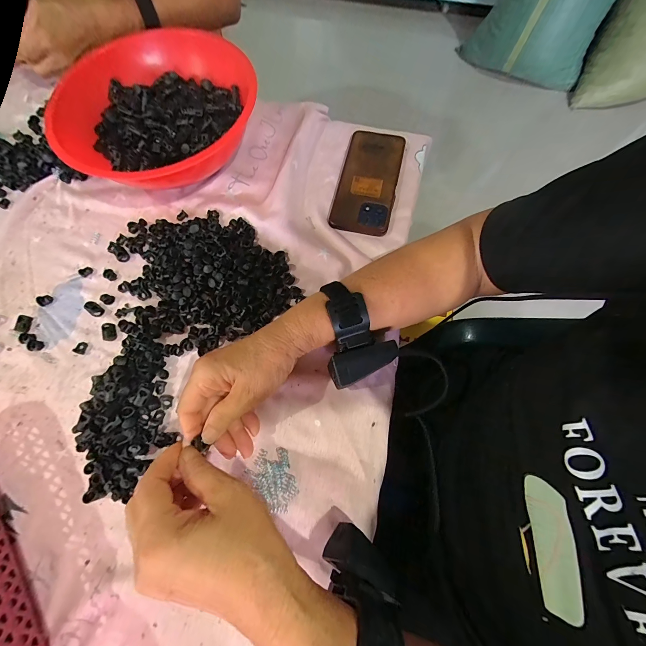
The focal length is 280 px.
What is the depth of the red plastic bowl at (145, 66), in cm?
37.1
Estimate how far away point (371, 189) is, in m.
0.371
